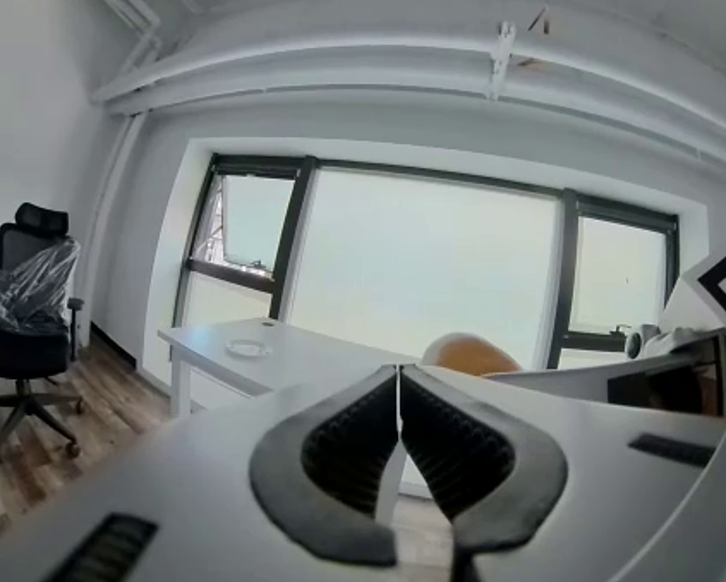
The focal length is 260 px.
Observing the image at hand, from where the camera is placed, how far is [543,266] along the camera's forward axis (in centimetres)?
132.3

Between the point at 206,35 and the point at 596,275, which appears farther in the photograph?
the point at 206,35

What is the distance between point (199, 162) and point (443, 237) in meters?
1.924

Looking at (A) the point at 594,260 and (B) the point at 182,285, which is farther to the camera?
(B) the point at 182,285

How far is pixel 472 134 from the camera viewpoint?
108.2 centimetres

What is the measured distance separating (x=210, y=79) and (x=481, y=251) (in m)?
1.945

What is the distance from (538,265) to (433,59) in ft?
4.175

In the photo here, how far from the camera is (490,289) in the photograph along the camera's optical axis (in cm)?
141.2

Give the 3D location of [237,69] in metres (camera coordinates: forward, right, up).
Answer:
(1.061, -0.755, 1.178)

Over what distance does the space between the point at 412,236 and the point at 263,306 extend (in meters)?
1.104

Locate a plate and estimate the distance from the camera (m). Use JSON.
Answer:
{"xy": [249, 349], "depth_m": 0.878}

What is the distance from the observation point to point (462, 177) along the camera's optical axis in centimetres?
137.7

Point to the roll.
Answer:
(469, 352)

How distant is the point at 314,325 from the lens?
1.697 meters

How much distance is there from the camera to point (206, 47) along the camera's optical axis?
2.909 feet

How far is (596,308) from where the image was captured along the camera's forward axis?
1.212m

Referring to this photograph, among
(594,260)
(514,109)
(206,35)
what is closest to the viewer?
(514,109)

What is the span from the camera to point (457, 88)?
0.899m

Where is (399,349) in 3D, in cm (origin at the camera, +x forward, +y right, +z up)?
(155.9, 21.0, -35.4)
